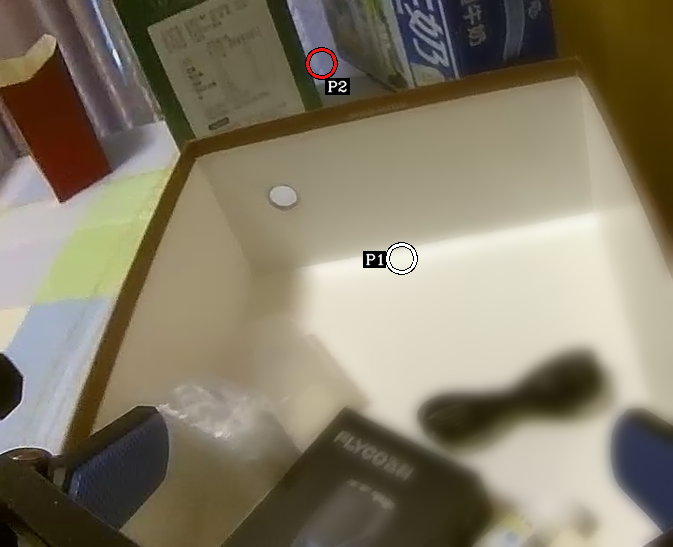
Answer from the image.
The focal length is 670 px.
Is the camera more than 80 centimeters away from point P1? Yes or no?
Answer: no
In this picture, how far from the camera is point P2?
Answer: 75.0 centimeters
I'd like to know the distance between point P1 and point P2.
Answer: 38.0 centimeters
